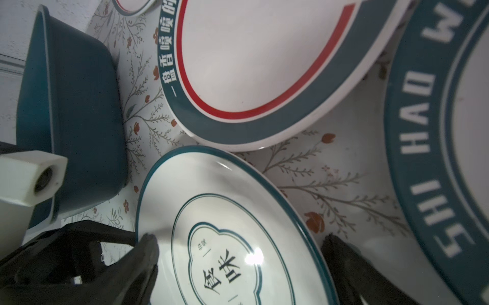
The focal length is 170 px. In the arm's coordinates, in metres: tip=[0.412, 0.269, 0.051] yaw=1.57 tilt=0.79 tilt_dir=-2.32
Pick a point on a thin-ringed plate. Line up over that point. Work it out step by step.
Thin-ringed plate: pixel (240, 253)
Going straight down, the gripper lands at: (257, 234)
Offset right in the picture ≈ -0.016 m
Offset up in the picture ≈ -0.017 m
Picture right, in the arm's axes = (cos(yaw), sin(yaw)) = (cos(1.57), sin(1.57)) = (0.001, 1.000)
Picture up, in the arm's axes = (-sin(yaw), cos(yaw)) = (-1.000, 0.001)
Move = offset right × picture right + offset up × picture up = -0.016 × (0.001, 1.000) + (-0.017) × (-1.000, 0.001) = (0.017, -0.016) m
New position = tip + move = (0.412, 0.269) + (0.017, -0.016) = (0.429, 0.253) m
Distance to move = √(0.017² + (-0.016)²) = 0.023 m
Lined up before the move (within 0.02 m)? 0.023 ≥ 0.02, so no
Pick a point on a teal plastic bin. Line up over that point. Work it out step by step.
Teal plastic bin: pixel (68, 108)
Going straight down, the gripper lands at: (257, 234)
Offset right in the picture ≈ -0.195 m
Offset up in the picture ≈ 0.094 m
Picture right, in the arm's axes = (cos(yaw), sin(yaw)) = (cos(1.57), sin(1.57)) = (0.001, 1.000)
Picture up, in the arm's axes = (-sin(yaw), cos(yaw)) = (-1.000, 0.001)
Move = offset right × picture right + offset up × picture up = -0.195 × (0.001, 1.000) + 0.094 × (-1.000, 0.001) = (-0.094, -0.195) m
New position = tip + move = (0.412, 0.269) + (-0.094, -0.195) = (0.318, 0.074) m
Distance to move = √((-0.094)² + (-0.195)²) = 0.216 m
Lined up before the move (within 0.02 m)? 0.216 ≥ 0.02, so no
